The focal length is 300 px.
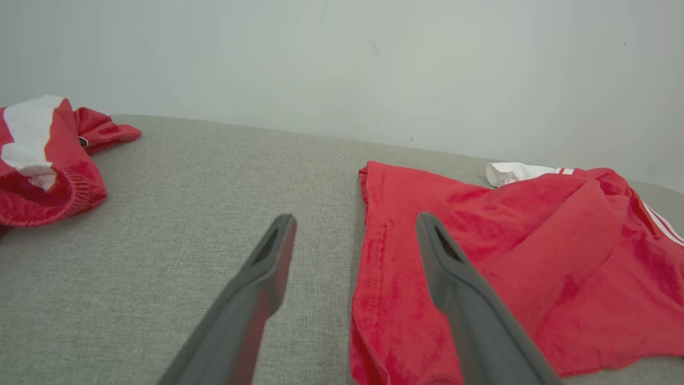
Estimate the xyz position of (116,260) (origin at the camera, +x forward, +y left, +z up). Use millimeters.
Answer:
(188, 138, -42)

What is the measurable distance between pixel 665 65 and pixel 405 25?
2.039 feet

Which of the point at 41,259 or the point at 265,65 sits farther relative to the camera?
the point at 265,65

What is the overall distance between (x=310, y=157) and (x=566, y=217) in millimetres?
236

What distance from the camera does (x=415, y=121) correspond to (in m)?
0.667

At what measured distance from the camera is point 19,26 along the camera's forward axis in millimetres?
493

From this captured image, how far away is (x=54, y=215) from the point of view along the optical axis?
186mm

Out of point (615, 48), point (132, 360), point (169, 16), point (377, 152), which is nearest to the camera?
point (132, 360)

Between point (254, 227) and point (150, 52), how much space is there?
1.667 ft

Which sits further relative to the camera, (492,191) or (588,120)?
(588,120)

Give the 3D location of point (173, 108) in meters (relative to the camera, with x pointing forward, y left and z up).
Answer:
(0.605, 0.339, 0.169)

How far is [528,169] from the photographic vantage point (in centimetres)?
32.4

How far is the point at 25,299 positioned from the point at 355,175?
0.248 m

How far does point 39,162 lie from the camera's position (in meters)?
0.198

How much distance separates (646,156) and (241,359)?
44.10 inches

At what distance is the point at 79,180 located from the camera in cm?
19.9

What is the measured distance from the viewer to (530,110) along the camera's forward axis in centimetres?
67.2

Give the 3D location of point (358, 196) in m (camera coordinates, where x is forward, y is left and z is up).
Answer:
(0.278, -0.015, -0.003)

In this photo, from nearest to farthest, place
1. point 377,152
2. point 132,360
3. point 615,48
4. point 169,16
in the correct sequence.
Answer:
1. point 132,360
2. point 377,152
3. point 169,16
4. point 615,48

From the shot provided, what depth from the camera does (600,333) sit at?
0.197 m

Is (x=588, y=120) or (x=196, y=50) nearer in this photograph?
(x=196, y=50)

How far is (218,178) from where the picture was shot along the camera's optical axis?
0.269 meters

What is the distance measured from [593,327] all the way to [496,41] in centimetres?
55.7
